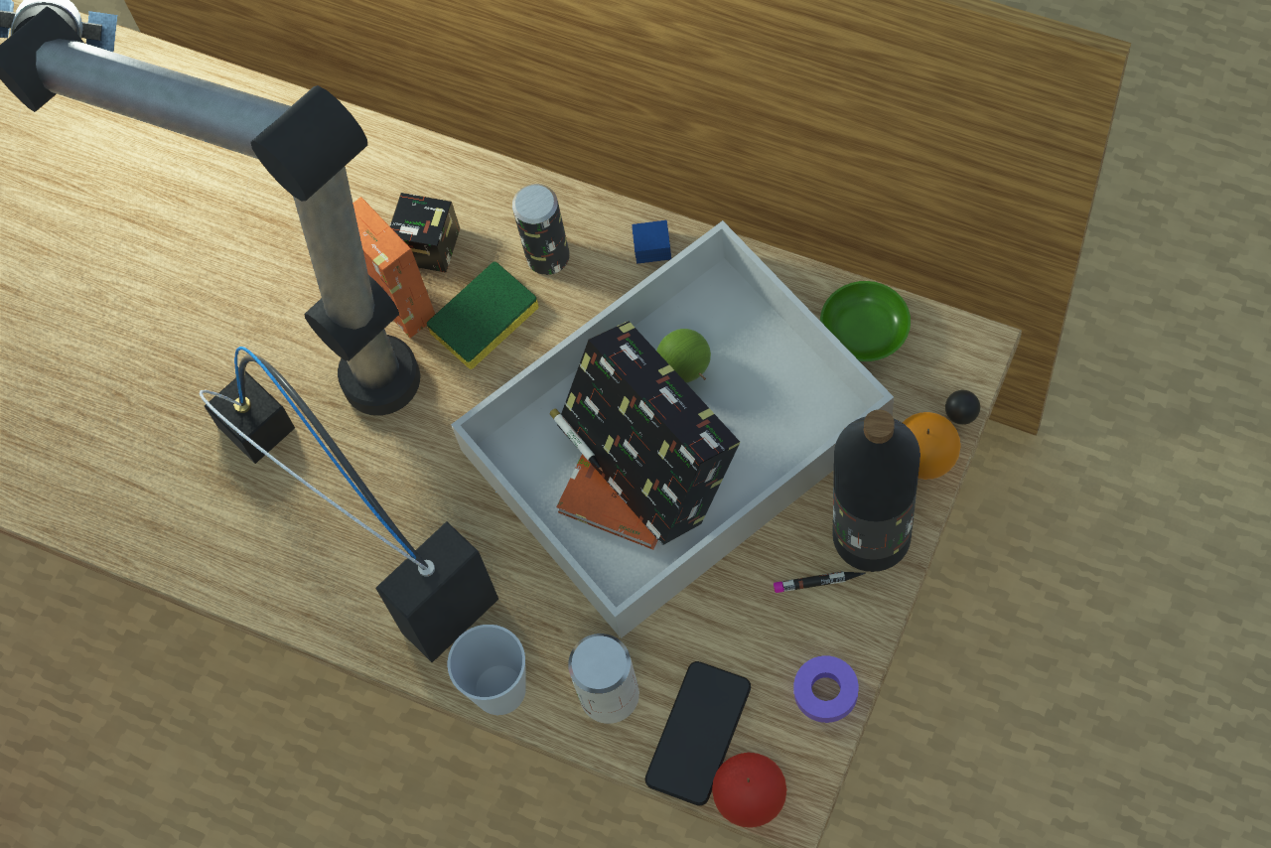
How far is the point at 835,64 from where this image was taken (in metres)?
2.626

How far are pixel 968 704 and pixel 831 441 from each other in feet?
3.262

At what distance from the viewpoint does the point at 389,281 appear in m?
2.369

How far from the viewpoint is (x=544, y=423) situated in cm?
243.6

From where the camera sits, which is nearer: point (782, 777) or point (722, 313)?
point (782, 777)

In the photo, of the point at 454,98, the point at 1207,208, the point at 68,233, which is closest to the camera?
the point at 68,233

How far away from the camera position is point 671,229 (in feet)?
8.300

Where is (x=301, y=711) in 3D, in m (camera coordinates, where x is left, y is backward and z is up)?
(0.522, -3.260, -0.449)

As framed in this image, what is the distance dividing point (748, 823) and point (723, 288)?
0.655 m

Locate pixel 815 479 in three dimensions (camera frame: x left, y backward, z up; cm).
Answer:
(-20.4, -236.6, -6.2)

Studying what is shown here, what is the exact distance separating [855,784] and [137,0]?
165.3 centimetres

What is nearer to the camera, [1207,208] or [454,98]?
[454,98]

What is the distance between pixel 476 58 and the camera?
3001 mm

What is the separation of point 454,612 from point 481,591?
0.130 feet

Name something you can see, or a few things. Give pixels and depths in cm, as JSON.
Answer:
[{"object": "box", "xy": [648, 432], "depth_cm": 227.3}]

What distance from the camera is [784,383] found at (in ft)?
7.978

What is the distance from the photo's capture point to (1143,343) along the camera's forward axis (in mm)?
3398

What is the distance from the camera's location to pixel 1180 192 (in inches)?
137.98
